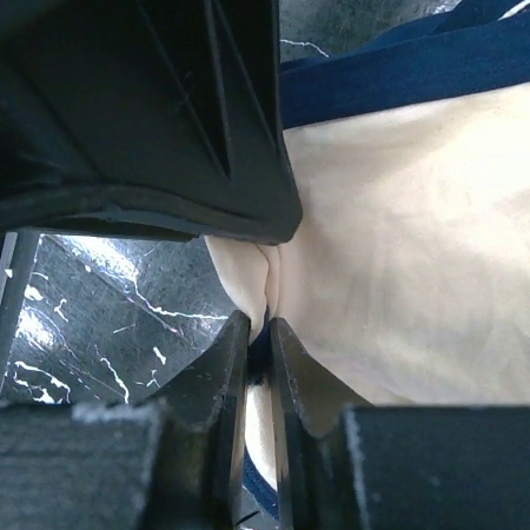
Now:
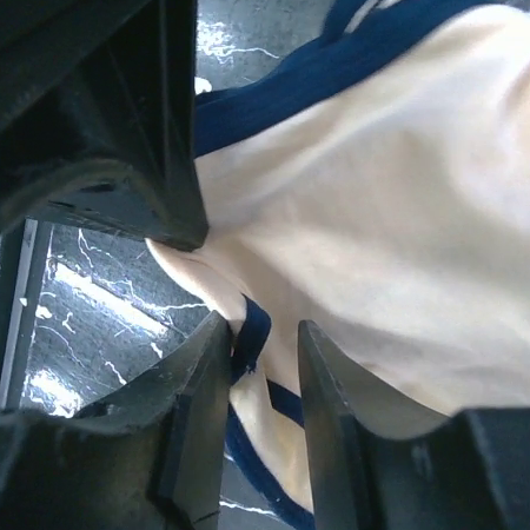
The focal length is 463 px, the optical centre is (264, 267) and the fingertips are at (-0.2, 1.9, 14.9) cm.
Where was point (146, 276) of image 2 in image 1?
[154, 276]
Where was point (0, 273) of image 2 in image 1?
out of view
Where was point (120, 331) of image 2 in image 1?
[120, 329]
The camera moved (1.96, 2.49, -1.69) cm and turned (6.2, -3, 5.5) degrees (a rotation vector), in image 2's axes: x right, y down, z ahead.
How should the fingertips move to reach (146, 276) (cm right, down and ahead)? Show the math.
Match in image 1: (154, 276)
Lens distortion: small
Without the rotation = (154, 276) rotated by (-6.2, 3, -5.5) degrees = (182, 335)
Parallax in y = 335 − 276 = 59 px
Pixels from centre = 335 − 267 = 68 px
Depth = (focal length × move down − pixels from centre × move ahead) / parallax = (463 × 2.49 − 68 × (-1.69)) / 59 = (1152.87 − (-114.92)) / 59 = 1267.79 / 59 = 21.5 cm
Right of the camera = (x − centre x) × depth / focal length = (146 − 264) × 21.5 / 463 = -5.5 cm
Down from the camera = (y − centre y) × depth / focal length = (276 − 267) × 21.5 / 463 = 0.4 cm
From the fingertips = (right, down, depth) − fingertips = (-5.5, 0.4, 21.5) − (-0.2, 1.9, 14.9) = (-5.3, -1.5, 6.6) cm
Between the fingers? no
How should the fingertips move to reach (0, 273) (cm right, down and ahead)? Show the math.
Match in image 1: out of view, so can't triangulate
Depth by eye ≈ 27.7 cm
Right of the camera ≈ -16.0 cm
Down from the camera ≈ 0.4 cm
From the fingertips = (right, down, depth) − fingertips = (-16.0, 0.4, 27.7) − (-0.2, 1.9, 14.9) = (-15.8, -1.5, 12.8) cm
Between the fingers? no
